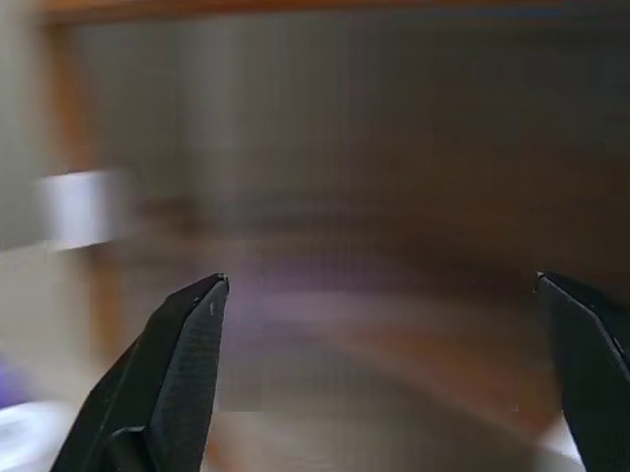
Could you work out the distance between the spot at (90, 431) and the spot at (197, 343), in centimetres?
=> Straight line: 2.6 centimetres.
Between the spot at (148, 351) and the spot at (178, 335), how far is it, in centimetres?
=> roughly 0.5 centimetres
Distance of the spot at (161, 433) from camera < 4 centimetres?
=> No.
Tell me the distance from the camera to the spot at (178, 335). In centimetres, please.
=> Roughly 8.2 centimetres.
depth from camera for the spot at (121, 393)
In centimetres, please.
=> Roughly 7.2 centimetres.
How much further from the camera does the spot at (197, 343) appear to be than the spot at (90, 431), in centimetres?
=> Close to 2.4 centimetres.
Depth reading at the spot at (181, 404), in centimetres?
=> Close to 8.1 centimetres.
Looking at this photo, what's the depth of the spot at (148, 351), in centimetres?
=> Looks like 7.9 centimetres.
